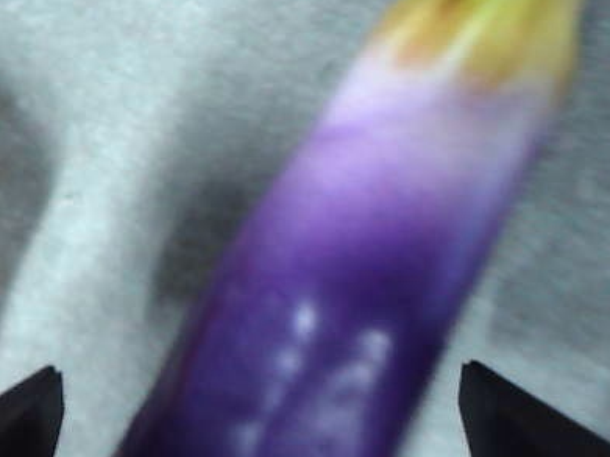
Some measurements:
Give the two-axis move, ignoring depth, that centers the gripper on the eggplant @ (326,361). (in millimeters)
right: 9 mm / up: 16 mm
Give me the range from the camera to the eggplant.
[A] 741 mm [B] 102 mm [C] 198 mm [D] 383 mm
B
